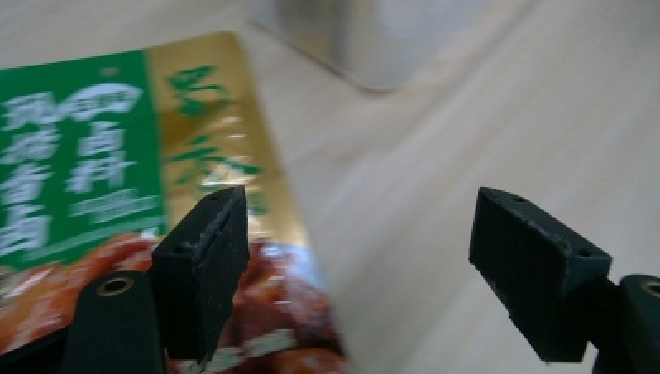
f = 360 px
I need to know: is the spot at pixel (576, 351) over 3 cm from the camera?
Yes.
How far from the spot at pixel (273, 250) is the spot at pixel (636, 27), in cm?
29.8 cm.
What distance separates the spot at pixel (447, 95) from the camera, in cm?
22.6 cm.
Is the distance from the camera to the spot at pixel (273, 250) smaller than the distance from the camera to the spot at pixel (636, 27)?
Yes.
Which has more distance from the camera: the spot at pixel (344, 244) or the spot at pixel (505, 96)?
The spot at pixel (505, 96).
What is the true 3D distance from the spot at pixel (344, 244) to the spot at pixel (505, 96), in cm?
14.1 cm.
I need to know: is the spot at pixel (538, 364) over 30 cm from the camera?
No.
